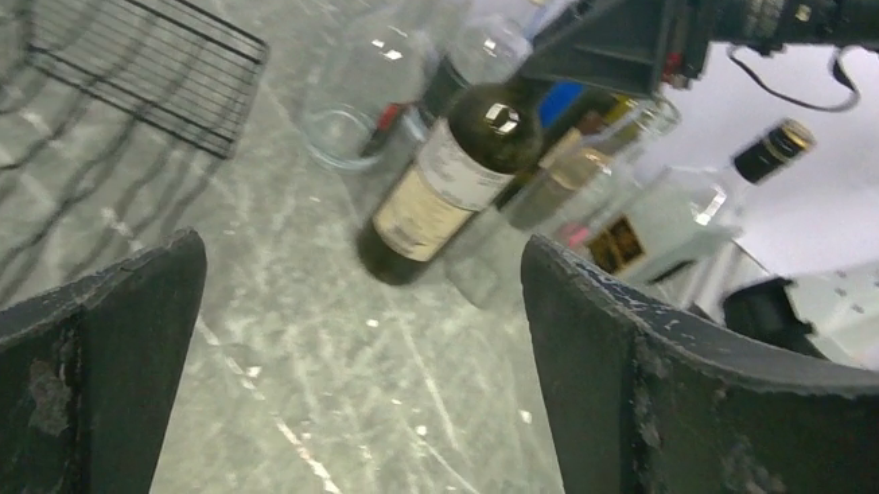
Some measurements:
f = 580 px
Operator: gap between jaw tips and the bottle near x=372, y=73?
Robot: The fingertips are 0.368 m from the bottle near x=372, y=73.
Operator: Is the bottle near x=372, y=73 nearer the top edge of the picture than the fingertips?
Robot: Yes.
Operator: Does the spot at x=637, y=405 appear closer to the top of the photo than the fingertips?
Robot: No.
